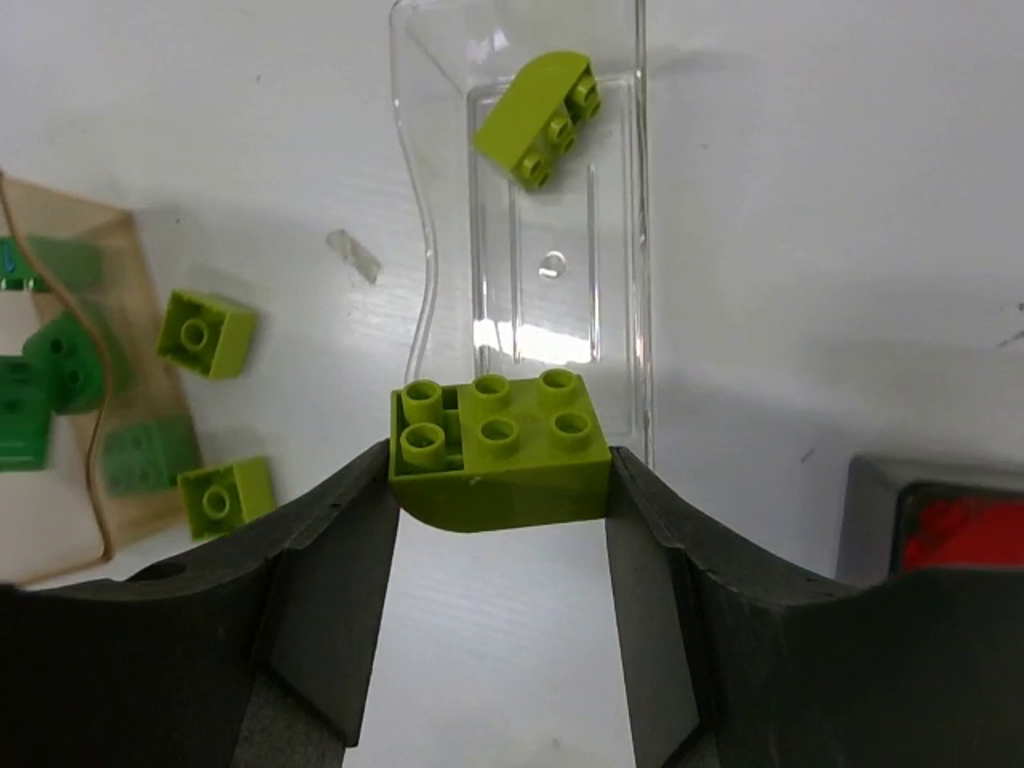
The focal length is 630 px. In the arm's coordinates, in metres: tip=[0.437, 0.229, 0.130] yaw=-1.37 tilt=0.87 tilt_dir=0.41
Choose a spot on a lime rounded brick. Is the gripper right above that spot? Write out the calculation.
Lime rounded brick: at (500, 456)
Where the gripper would land: (501, 460)
Error right in the picture ≈ 0.005 m
Error up in the picture ≈ 0.003 m
Picture right, in the arm's axes = (cos(yaw), sin(yaw)) = (cos(-1.37), sin(-1.37)) = (0.199, -0.980)
Picture up, in the arm's axes = (-sin(yaw), cos(yaw)) = (0.980, 0.199)
Move = error right × picture right + error up × picture up = 0.005 × (0.199, -0.980) + 0.003 × (0.980, 0.199) = (0.004, -0.004) m
Target = tip + move = (0.437, 0.229) + (0.004, -0.004) = (0.441, 0.225) m
Distance to move = √(0.004² + (-0.004)²) = 0.006 m
Lined up (within 0.02 m)? 0.006 < 0.02, so yes
